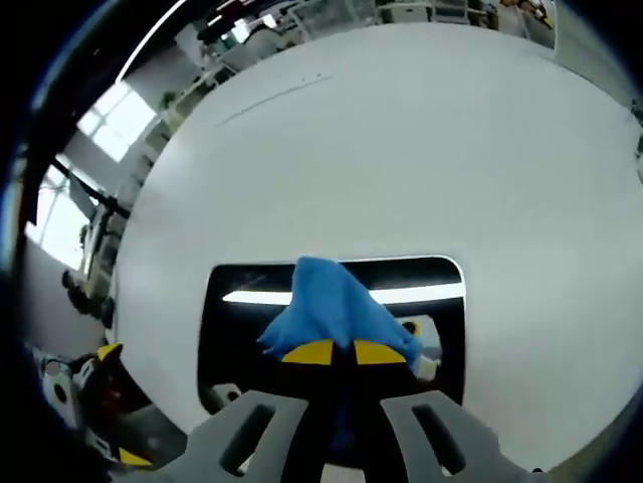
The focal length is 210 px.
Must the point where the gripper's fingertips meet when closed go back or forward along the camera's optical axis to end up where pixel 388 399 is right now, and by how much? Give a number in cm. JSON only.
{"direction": "back", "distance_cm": 6.9}

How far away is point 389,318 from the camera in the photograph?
0.373 ft

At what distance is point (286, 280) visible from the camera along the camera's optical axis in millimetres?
164

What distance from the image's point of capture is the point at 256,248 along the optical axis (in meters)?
0.195

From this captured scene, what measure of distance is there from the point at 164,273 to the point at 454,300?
362 mm

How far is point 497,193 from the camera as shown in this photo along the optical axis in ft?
0.444

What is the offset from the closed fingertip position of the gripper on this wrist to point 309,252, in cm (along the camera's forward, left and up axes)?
(4.6, 3.1, 5.1)

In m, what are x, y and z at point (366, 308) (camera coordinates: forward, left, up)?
(0.115, -0.018, -0.035)

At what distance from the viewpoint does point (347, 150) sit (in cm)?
20.6

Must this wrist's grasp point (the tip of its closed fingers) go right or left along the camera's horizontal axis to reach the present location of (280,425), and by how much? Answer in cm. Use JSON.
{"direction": "left", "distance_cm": 2.7}

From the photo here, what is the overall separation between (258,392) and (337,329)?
0.058 meters

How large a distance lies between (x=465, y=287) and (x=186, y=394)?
0.304 metres

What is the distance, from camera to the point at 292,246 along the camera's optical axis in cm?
18.1

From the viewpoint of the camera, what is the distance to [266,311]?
160mm

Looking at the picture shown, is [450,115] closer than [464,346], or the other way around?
[464,346]

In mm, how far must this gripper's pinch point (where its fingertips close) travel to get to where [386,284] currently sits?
40

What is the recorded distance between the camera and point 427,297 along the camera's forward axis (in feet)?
0.410

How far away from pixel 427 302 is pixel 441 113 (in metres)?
0.211

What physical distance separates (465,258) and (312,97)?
325 mm

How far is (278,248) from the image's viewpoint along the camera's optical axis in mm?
186

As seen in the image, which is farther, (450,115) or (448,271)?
(450,115)

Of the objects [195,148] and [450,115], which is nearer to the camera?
[450,115]

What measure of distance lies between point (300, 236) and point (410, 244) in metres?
0.091

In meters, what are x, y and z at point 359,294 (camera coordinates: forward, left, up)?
(0.119, -0.015, -0.027)

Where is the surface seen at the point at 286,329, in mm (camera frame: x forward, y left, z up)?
(126, 30, -53)

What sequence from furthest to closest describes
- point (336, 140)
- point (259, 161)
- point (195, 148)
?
point (195, 148), point (259, 161), point (336, 140)

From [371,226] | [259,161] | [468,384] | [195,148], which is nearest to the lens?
[468,384]
